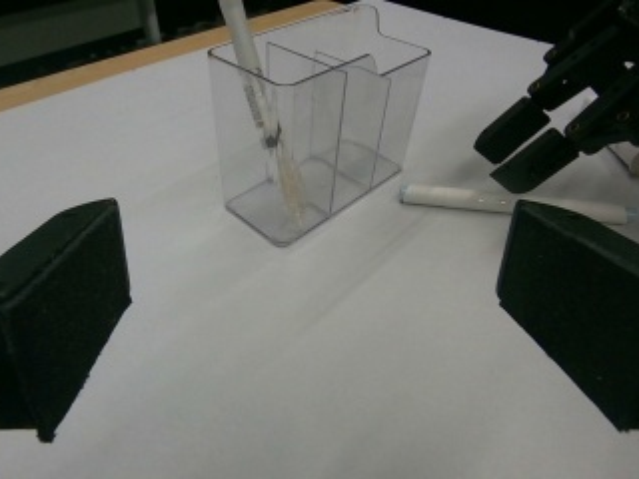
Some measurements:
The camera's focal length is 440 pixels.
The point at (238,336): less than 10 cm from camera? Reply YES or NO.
NO

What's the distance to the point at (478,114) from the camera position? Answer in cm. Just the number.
40

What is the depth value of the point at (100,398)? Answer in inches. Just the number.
7

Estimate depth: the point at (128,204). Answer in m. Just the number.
0.28

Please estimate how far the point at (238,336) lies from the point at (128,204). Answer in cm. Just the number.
13

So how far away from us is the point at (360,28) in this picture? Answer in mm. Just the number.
291

